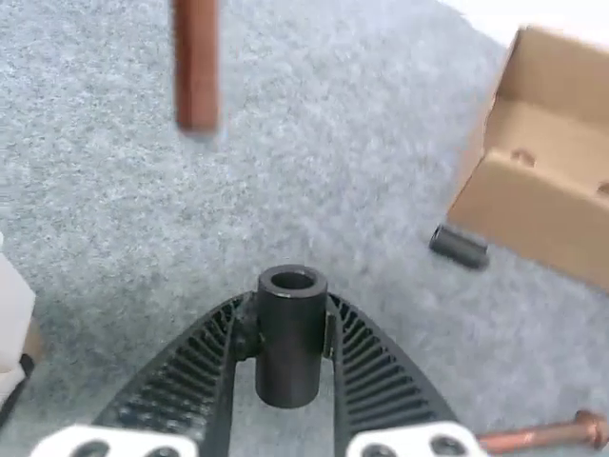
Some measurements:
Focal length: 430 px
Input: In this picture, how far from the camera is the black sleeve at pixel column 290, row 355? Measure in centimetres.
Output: 12 cm
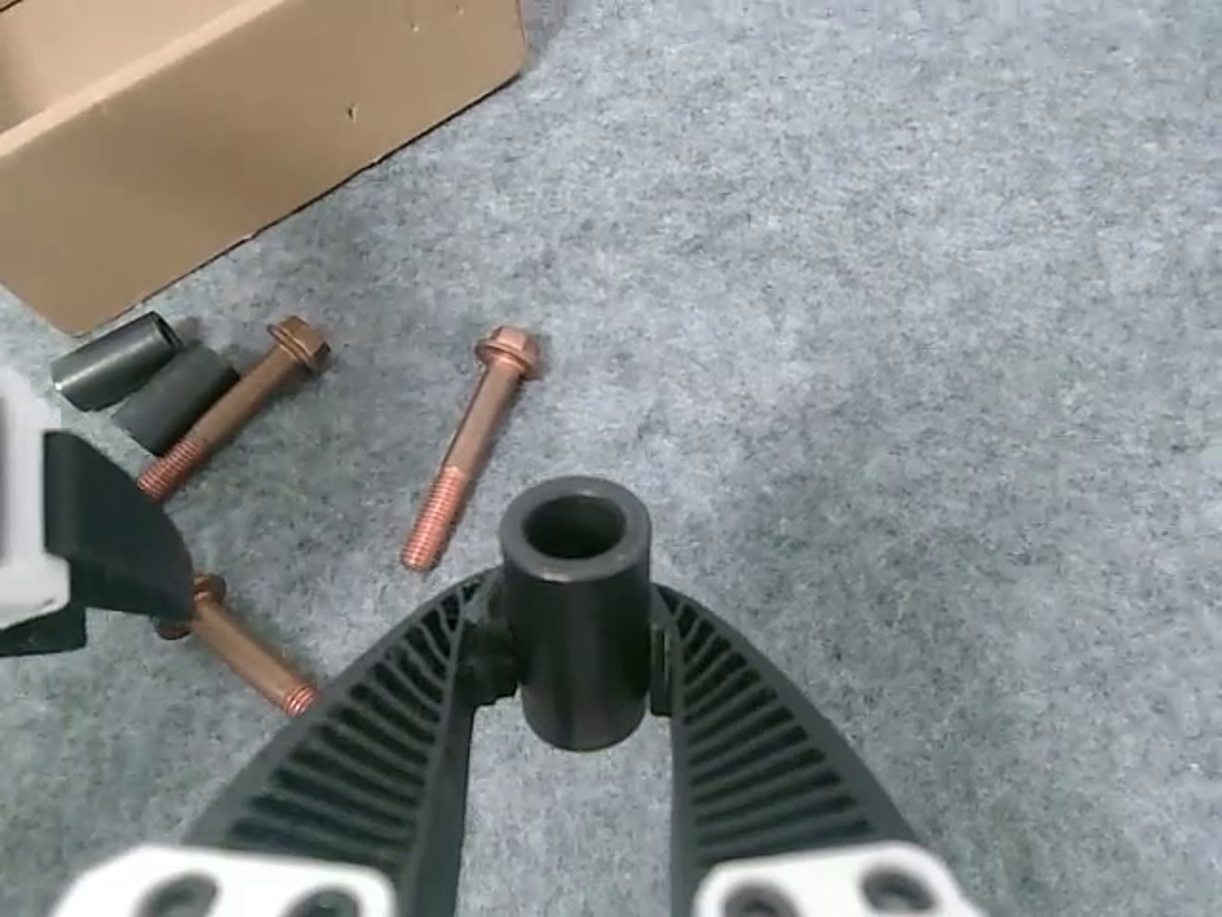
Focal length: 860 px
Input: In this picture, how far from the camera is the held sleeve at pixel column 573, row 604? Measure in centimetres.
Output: 11 cm
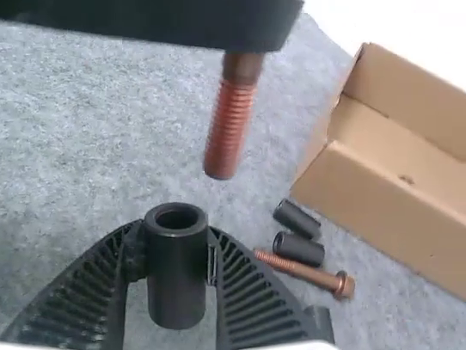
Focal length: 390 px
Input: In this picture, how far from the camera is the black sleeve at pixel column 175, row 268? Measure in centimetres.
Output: 12 cm
